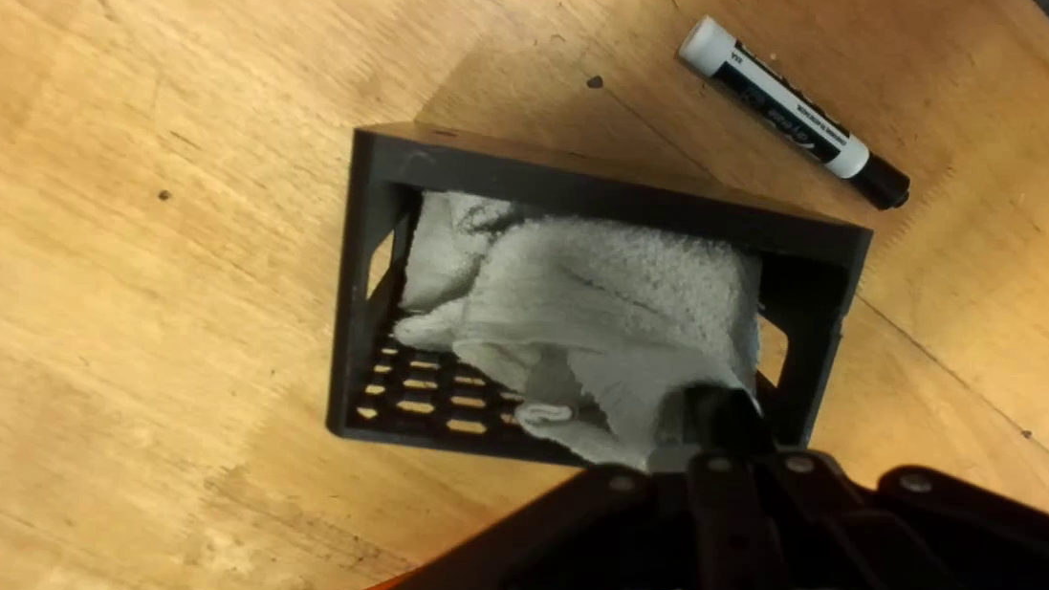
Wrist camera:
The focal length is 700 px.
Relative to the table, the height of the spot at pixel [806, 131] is 0.017m.
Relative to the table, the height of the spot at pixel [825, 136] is 0.018m.
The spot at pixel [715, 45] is 0.018m above the table.
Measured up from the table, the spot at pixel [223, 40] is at 0.000m.
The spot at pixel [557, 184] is 0.135m above the table.
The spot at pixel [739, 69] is 0.018m above the table.
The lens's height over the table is 0.307m.
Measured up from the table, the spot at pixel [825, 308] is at 0.129m.
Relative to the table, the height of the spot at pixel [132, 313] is 0.000m.
